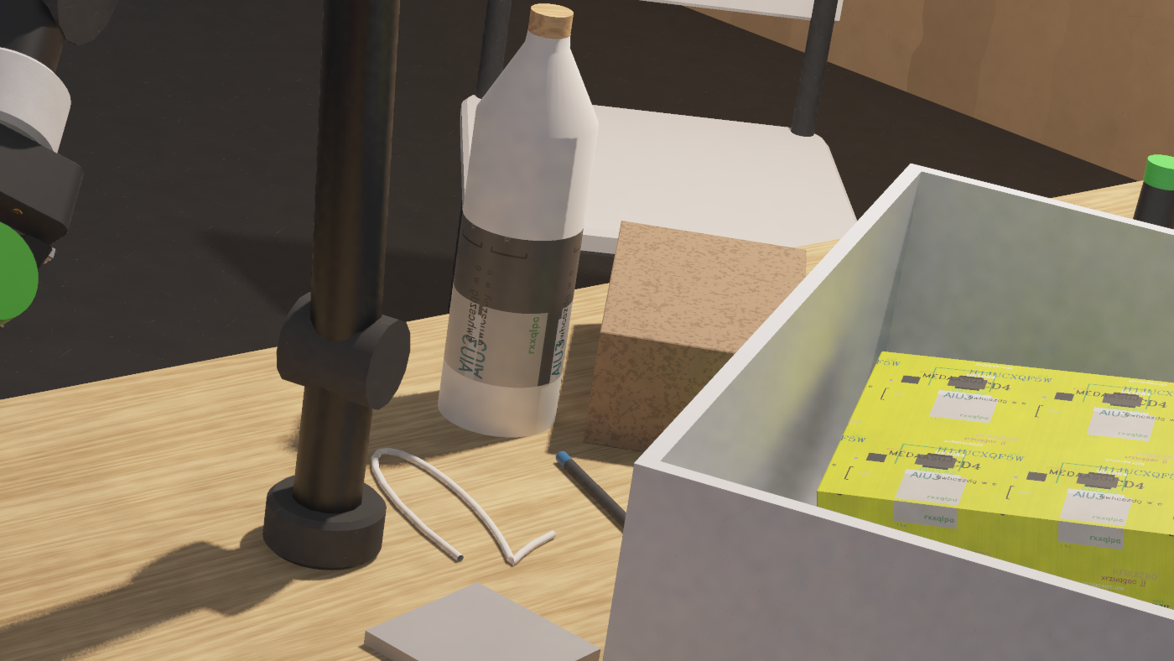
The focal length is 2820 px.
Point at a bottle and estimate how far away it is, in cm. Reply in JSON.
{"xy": [520, 238], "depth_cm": 199.0}
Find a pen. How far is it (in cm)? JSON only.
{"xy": [591, 486], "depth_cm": 197.9}
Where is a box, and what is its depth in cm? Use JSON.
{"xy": [677, 323], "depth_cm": 205.9}
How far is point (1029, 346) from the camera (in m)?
2.06
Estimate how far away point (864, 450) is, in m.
1.82
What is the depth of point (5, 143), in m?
1.38
